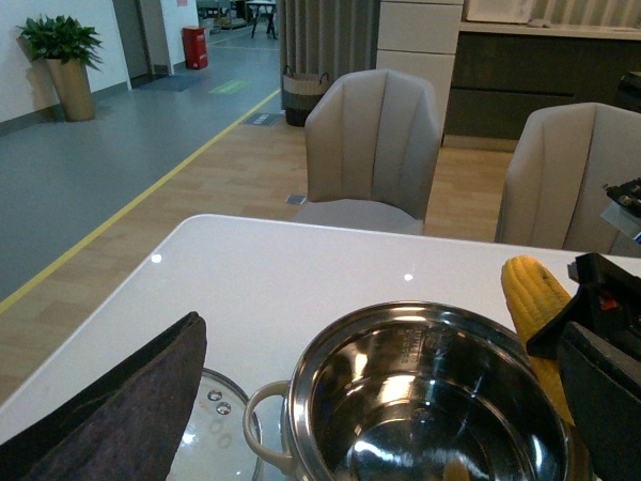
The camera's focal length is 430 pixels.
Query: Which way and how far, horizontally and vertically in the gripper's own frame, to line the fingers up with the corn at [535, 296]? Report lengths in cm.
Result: It's 12.8 centimeters right and 11.3 centimeters down in the gripper's frame.
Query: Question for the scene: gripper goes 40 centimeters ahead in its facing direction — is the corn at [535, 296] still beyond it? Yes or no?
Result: No
